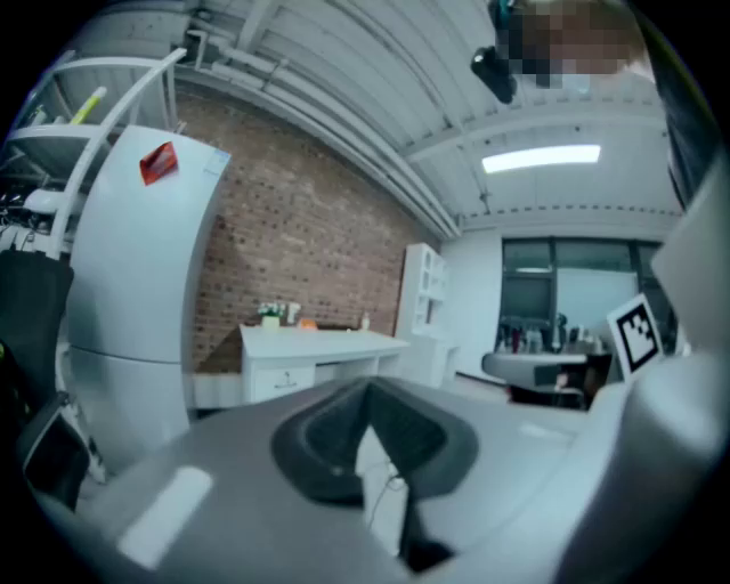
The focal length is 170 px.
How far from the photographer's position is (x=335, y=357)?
96.4cm

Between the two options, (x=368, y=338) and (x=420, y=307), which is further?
(x=420, y=307)

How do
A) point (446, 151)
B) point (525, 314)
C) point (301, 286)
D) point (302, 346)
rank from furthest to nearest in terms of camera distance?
point (525, 314)
point (446, 151)
point (301, 286)
point (302, 346)

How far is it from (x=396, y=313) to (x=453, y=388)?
136.2 centimetres

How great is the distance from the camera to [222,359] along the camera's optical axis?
3.113 ft

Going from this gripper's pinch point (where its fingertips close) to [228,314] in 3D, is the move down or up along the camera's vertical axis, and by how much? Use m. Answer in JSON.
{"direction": "down", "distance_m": 0.092}

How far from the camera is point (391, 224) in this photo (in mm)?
2120

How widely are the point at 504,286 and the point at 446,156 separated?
2252 mm

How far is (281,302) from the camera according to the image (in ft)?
4.098

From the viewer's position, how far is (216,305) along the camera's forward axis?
92.6cm

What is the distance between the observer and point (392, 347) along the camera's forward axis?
4.127ft

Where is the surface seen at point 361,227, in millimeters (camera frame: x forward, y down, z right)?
(1759, -699, -53)

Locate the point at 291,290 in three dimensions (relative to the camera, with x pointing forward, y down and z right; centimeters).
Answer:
(130.1, -2.1, -59.3)

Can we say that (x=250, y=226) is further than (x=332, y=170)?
No

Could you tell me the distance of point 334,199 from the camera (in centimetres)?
151.1

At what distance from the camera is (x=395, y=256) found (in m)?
2.188

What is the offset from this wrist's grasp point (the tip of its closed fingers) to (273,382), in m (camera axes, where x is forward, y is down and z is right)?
(0.587, 0.370, -0.444)

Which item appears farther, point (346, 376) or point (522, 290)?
point (522, 290)

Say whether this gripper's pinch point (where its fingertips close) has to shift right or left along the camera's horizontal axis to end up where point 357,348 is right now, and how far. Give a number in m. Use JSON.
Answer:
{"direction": "left", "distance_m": 0.060}

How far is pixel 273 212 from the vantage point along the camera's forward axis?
1.147 m

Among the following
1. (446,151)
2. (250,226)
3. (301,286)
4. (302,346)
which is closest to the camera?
(302,346)

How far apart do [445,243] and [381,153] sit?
7.058ft

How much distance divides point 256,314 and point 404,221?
2.144m

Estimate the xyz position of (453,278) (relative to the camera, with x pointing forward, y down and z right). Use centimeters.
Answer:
(292.9, -25.8, 159.5)

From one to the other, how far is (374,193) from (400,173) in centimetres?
38.5

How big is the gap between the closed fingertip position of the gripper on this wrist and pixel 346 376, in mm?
1459

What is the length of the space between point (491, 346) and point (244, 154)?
3743mm
